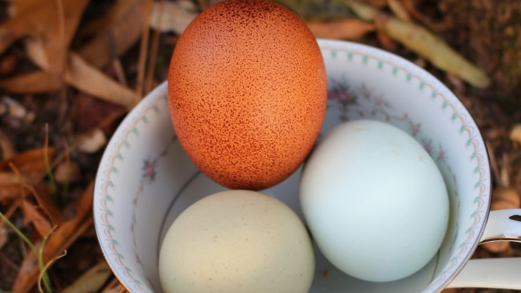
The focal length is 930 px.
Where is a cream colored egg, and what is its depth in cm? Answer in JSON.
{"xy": [236, 262], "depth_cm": 24.1}
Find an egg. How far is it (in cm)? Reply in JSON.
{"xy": [247, 92], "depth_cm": 24.4}
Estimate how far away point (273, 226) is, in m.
0.25
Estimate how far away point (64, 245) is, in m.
0.30
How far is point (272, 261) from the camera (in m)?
0.24
